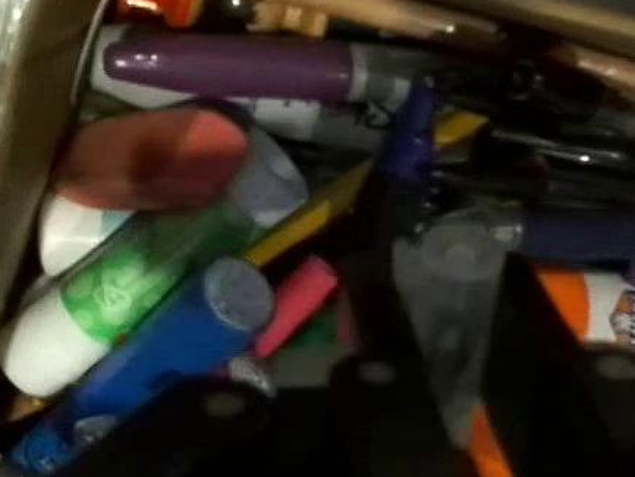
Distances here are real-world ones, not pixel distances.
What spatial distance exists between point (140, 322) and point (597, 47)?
0.358 ft

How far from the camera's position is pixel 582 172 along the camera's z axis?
23.7 centimetres

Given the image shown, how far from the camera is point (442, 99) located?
21.8 cm

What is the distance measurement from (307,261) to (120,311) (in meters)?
0.041

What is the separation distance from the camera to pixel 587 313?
245 mm

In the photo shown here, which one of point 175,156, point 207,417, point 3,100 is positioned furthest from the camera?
point 175,156

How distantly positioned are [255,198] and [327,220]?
0.016 metres

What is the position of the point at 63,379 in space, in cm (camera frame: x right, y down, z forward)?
(-5.7, 3.2, 23.9)

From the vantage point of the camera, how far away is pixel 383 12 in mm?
215

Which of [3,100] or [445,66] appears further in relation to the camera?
[445,66]

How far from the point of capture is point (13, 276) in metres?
0.234

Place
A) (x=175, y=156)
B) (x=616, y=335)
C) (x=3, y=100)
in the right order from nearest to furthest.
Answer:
(x=3, y=100), (x=175, y=156), (x=616, y=335)

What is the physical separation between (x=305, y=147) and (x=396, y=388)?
11.4 cm

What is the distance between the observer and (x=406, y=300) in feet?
0.502

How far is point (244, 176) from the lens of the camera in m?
0.218

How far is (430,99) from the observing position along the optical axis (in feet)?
0.713

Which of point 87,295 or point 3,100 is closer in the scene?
point 3,100

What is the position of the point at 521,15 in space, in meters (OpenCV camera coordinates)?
(0.037, -0.041, 0.201)

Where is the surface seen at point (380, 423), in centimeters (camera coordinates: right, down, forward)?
(0.7, 2.0, 11.7)

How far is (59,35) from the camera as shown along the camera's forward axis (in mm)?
193

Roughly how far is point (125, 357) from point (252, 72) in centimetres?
6.5

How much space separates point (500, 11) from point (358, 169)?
0.145 ft
